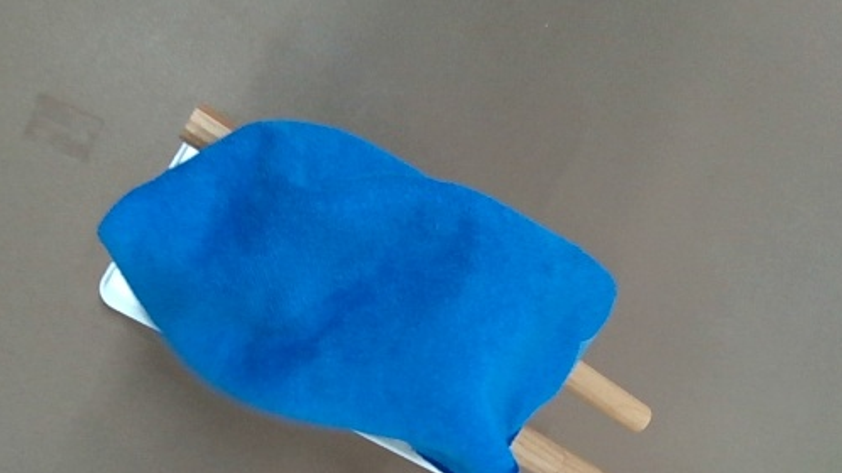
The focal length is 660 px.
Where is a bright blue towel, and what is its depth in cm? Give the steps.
Position in the image: (362, 294)
Opposite edges: (132, 193), (560, 387)
Apparent size = √((560 − 132)² + (387 − 193)²) = 470 px
True size ≈ 15.3 cm
Depth = focal length × true size / apparent size = 660 × 15.3 / 470 = 21.5 cm
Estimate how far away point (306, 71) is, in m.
0.34
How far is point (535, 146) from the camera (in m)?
0.39
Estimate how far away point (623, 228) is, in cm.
41.6
